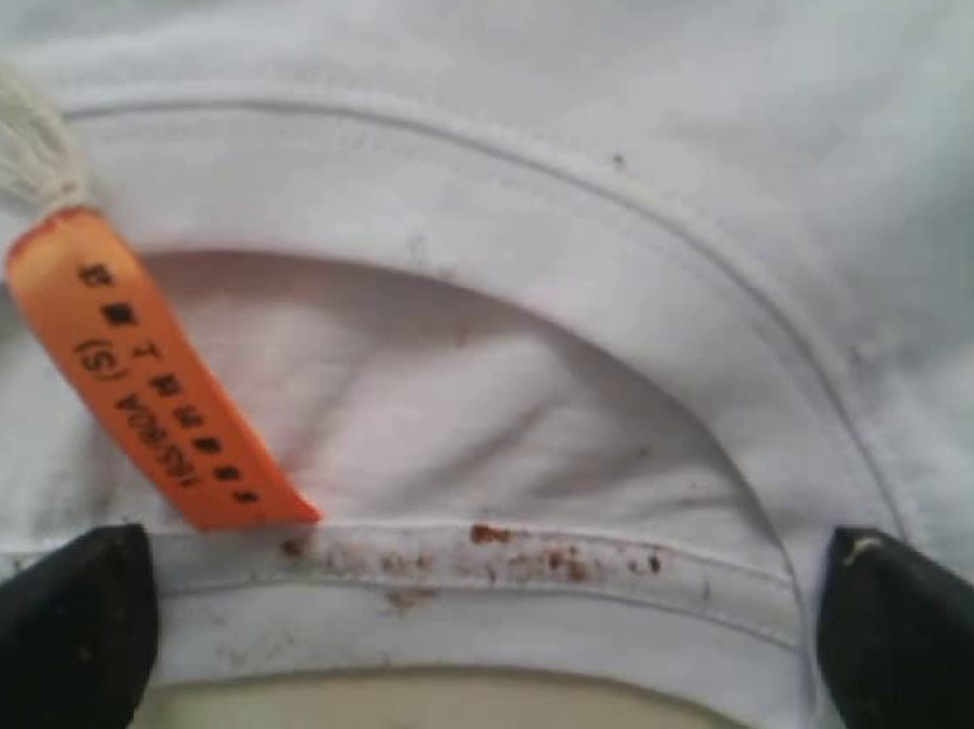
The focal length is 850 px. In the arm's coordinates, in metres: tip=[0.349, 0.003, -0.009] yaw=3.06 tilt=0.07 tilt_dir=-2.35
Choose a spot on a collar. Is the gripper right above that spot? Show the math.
Collar: pixel (506, 582)
Where the gripper would land: (495, 574)
Gap right in the picture ≈ 0.002 m
Gap up in the picture ≈ -0.001 m
Picture right, in the arm's axes = (cos(yaw), sin(yaw)) = (cos(3.06), sin(3.06)) = (-0.997, 0.082)
Picture up, in the arm's axes = (-sin(yaw), cos(yaw)) = (-0.082, -0.997)
Move = gap right · picture right + gap up · picture up = 0.002 · (-0.997, 0.082) + (-0.001) · (-0.082, -0.997) = (-0.002, 0.001) m
Target = tip + move = (0.349, 0.003) + (-0.002, 0.001) = (0.347, 0.004) m
Distance to move = √((-0.002)² + 0.001²) = 0.002 m
Lined up (within 0.02 m)? 0.002 < 0.02, so yes
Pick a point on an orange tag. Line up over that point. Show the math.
Orange tag: pixel (148, 374)
Where the gripper would land: (495, 574)
Gap right in the picture ≈ -0.042 m
Gap up in the picture ≈ 0.035 m
Picture right, in the arm's axes = (cos(yaw), sin(yaw)) = (cos(3.06), sin(3.06)) = (-0.997, 0.082)
Picture up, in the arm's axes = (-sin(yaw), cos(yaw)) = (-0.082, -0.997)
Move = gap right · picture right + gap up · picture up = -0.042 · (-0.997, 0.082) + 0.035 · (-0.082, -0.997) = (0.039, -0.038) m
Target = tip + move = (0.349, 0.003) + (0.039, -0.038) = (0.388, -0.035) m
Distance to move = √(0.039² + (-0.038)²) = 0.054 m
Lined up before moving (within 0.02 m)? 0.054 ≥ 0.02, so no
